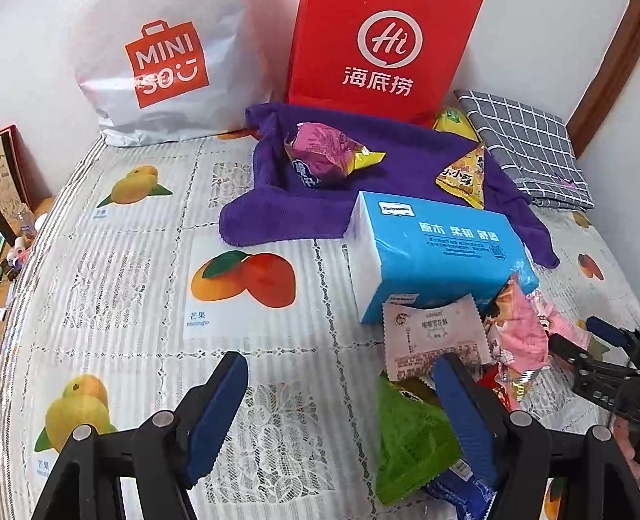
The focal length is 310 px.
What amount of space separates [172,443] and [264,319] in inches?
6.00

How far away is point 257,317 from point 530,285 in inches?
8.74

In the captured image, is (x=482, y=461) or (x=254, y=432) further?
(x=254, y=432)

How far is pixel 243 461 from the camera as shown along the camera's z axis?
0.149 meters

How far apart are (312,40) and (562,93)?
597mm

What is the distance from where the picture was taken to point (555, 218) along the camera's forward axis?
0.413 meters

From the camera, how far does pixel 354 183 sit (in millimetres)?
336

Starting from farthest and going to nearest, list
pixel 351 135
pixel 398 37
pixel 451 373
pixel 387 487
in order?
pixel 351 135, pixel 398 37, pixel 387 487, pixel 451 373

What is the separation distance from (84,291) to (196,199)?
140 millimetres

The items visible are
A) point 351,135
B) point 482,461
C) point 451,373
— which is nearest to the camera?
point 482,461

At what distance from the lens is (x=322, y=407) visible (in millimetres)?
181

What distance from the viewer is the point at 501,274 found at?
0.206 m

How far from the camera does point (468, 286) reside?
20.3 cm

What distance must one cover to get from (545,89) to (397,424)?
729 millimetres

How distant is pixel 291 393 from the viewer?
18.5 centimetres

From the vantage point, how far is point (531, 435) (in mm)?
55

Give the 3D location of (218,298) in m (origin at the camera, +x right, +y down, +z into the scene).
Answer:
(-0.076, 0.028, 0.219)

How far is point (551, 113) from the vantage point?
1.671 feet

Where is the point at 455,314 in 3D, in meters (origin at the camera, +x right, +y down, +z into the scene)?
(0.094, 0.037, 0.196)

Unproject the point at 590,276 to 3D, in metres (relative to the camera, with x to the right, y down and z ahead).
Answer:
(0.404, 0.018, 0.327)

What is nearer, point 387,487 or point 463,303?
point 387,487

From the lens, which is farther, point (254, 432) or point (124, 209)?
point (124, 209)

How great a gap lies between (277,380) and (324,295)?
78 millimetres
